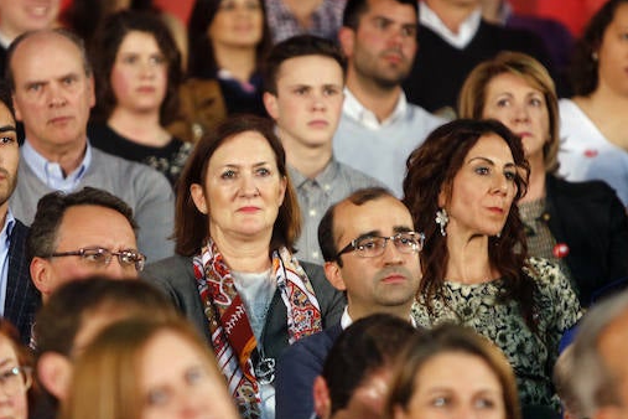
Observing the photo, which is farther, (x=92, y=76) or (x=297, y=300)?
(x=92, y=76)

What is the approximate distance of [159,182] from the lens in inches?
396

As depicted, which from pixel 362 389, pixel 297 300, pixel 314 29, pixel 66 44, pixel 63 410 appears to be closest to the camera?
pixel 63 410

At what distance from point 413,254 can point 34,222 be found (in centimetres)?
91

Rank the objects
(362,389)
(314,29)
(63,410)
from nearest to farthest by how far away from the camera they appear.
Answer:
(63,410), (362,389), (314,29)

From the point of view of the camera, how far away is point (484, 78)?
1041 centimetres

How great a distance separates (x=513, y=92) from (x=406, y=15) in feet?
4.02

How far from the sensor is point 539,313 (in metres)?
8.79

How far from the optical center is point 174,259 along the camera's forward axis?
8.67 m

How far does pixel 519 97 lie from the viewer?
10.3 m

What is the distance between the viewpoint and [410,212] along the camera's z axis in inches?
355

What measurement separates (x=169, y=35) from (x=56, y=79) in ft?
3.39

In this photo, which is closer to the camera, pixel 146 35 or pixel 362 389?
pixel 362 389

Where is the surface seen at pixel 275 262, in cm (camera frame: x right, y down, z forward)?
(-9, 12, 873)

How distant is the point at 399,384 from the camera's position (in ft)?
20.6

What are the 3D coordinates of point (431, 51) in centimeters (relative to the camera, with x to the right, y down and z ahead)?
(38, -51, 1218)

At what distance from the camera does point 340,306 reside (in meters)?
8.83

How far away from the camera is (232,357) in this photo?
834 centimetres

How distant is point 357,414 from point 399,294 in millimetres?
1468

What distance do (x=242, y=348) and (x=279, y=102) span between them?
216 cm

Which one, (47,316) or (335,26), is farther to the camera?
(335,26)

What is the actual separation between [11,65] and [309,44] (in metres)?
0.86

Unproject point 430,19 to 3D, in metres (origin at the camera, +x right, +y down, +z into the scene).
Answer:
(0.38, -0.62, 12.37)
